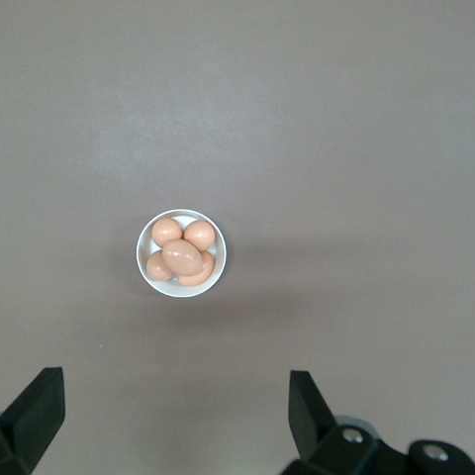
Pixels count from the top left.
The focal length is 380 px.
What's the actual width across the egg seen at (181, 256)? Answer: 4.8 cm, roughly.
